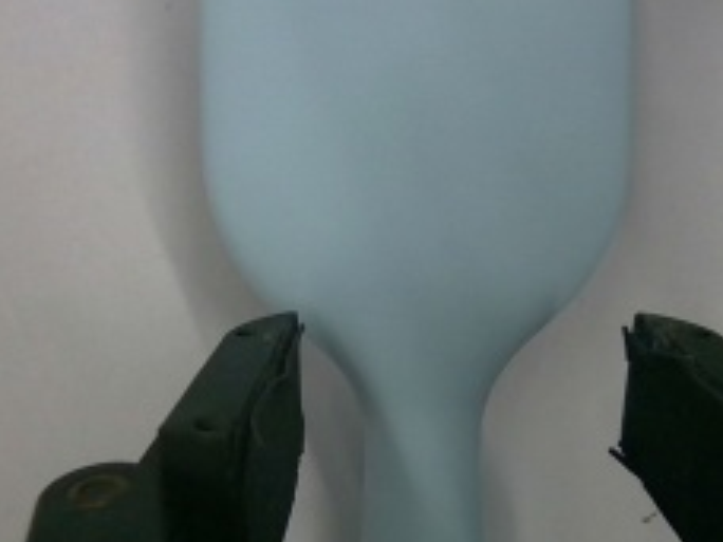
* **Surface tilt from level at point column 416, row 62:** 8°
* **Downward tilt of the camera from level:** 84°
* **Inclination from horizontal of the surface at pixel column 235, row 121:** 24°
